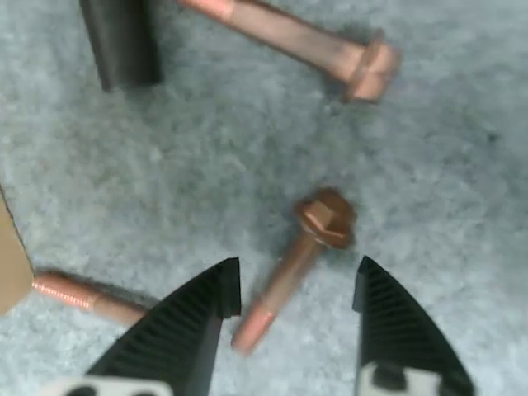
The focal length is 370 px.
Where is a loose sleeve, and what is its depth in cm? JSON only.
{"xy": [120, 42], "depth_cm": 10.3}
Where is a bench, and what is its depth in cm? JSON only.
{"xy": [462, 165], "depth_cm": 11.3}
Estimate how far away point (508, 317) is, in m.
0.127
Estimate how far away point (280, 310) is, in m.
0.144
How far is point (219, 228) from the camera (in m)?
0.136
